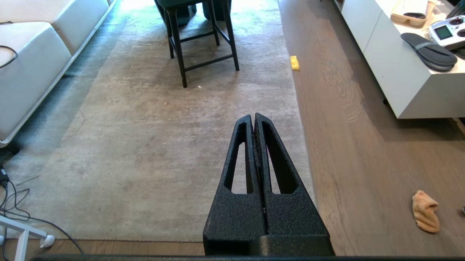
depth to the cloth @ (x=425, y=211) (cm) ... 98
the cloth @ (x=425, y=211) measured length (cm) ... 17
